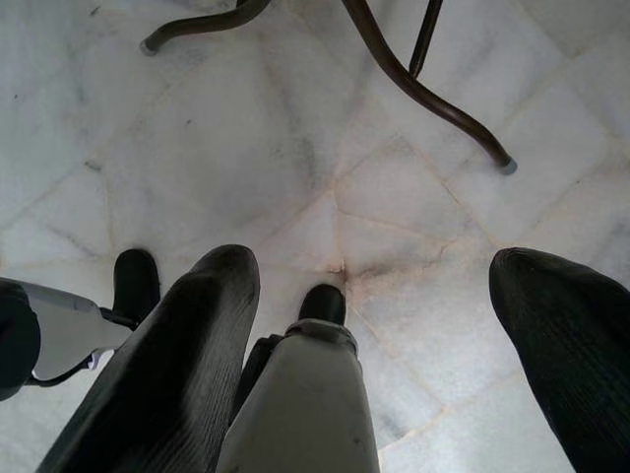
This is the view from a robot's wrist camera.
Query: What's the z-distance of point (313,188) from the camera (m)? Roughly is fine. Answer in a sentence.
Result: The camera sees point (313,188) at a depth of 0.65 metres.
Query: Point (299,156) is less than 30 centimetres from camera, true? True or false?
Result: false
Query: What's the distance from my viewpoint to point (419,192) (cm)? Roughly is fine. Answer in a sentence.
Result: Looking through the camera, point (419,192) is about 64 centimetres away.
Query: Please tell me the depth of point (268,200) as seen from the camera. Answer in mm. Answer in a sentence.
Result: From where the picture was taken, point (268,200) is about 650 millimetres away.
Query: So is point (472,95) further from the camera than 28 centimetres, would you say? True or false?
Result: true
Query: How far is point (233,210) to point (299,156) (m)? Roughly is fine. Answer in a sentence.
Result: The 3D distance between point (233,210) and point (299,156) comes to 0.14 metres.
